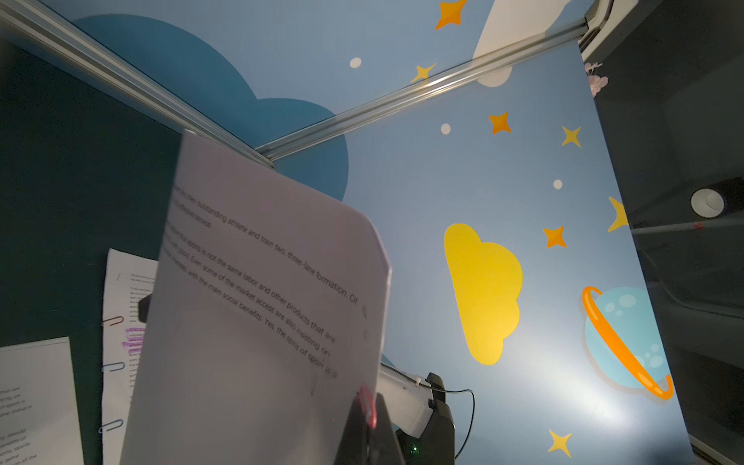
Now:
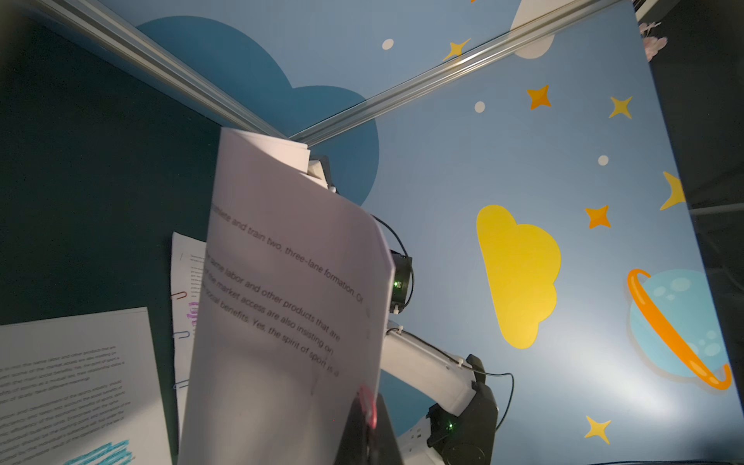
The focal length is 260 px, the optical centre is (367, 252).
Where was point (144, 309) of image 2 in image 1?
[65, 340]
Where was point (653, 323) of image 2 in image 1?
[606, 338]
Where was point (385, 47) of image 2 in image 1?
[353, 64]
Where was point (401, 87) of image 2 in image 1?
[370, 105]
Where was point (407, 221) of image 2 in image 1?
hidden
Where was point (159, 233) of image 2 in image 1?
[92, 250]
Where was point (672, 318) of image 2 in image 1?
[621, 332]
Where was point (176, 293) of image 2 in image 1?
[109, 319]
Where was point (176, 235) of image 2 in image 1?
[113, 252]
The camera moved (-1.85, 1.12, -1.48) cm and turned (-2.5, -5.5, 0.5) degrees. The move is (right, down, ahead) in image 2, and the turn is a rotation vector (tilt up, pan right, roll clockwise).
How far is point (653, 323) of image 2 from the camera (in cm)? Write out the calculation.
Same point in image 1: (606, 338)
Lens distortion: small
Corrected for the turn = (606, 338) rotated by (2.5, 5.5, -0.5) degrees = (653, 331)
Shift in y = 331 - 323 = 8 px, too small to triangulate
Depth by eye ≈ 59.6 cm
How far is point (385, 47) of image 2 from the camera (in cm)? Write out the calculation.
Same point in image 1: (353, 64)
Lens distortion: small, but non-square pixels can throw off triangulation
Depth by eye ≈ 54.2 cm
